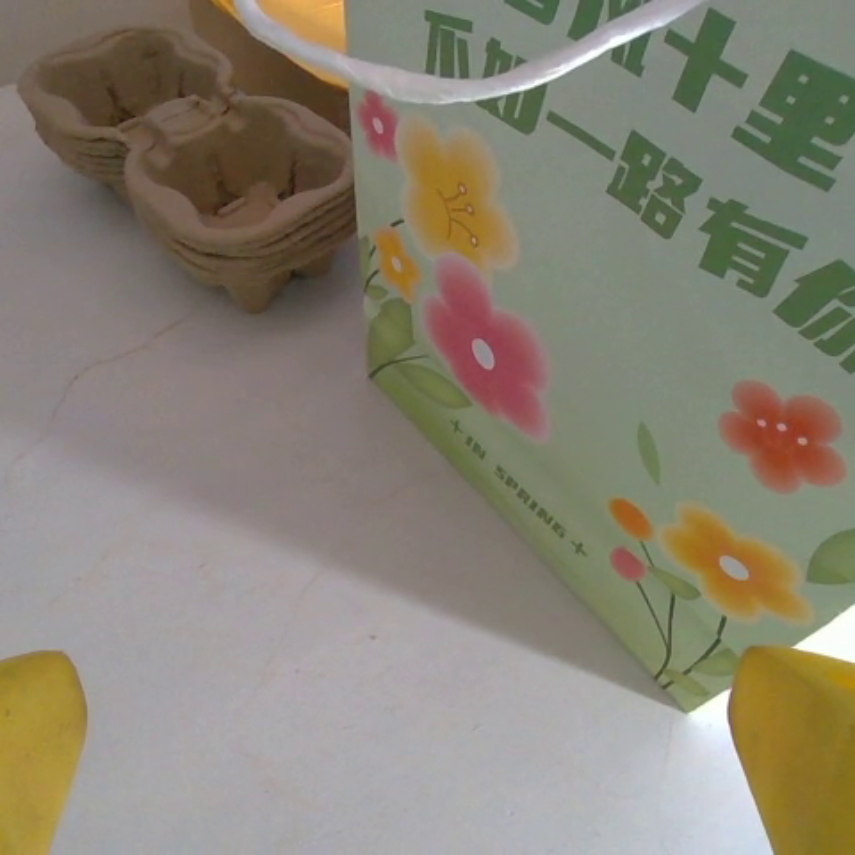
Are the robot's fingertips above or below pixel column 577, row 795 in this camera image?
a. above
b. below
a
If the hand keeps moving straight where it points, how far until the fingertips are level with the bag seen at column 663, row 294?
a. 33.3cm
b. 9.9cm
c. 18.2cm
b
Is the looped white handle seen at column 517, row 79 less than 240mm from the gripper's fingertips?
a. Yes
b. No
a
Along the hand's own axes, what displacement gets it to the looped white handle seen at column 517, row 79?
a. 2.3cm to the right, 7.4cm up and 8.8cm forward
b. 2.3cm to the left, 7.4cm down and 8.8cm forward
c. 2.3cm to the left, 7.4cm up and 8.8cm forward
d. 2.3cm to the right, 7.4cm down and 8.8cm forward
a
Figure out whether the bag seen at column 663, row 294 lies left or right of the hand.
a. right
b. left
a
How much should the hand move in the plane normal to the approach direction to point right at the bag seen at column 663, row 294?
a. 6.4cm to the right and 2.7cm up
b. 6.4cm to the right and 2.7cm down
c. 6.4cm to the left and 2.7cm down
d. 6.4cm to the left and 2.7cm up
a
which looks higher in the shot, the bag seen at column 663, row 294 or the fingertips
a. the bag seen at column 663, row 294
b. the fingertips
a
